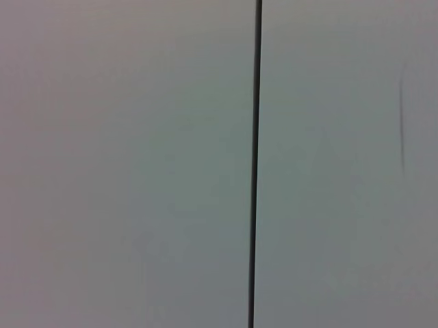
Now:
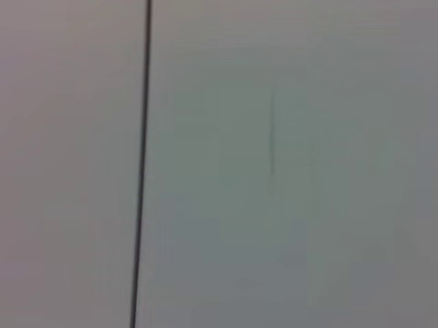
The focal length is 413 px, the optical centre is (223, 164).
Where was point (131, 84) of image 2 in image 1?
[240, 74]
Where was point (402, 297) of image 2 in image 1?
out of view
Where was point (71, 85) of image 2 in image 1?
[180, 81]
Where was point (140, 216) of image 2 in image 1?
[254, 211]
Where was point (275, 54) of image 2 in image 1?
[400, 26]
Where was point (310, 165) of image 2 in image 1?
out of view
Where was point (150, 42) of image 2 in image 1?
[259, 28]
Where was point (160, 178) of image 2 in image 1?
[274, 170]
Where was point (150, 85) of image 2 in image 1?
[259, 74]
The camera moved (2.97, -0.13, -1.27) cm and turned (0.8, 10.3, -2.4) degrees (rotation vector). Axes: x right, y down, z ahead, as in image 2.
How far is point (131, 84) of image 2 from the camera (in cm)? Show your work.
Match in image 1: (240, 74)
Lens distortion: small
With the camera's turn undone = (240, 74) rotated by (-0.8, -10.3, 2.4) degrees = (169, 79)
Parallax in x = 169 - 131 = 38 px
Pixels from centre = 169 - 223 = -54 px
Depth = (focal length * move right - pixels from centre * move ahead) / parallax = (413 * 2.97 - (-54) * (-1.27)) / 38 = (1226.61 - 68.58) / 38 = 1158.03 / 38 = 30.5 cm
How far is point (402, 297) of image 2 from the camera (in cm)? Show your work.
Match in image 1: out of view, so can't triangulate
Estimated depth ~ 29.1 cm
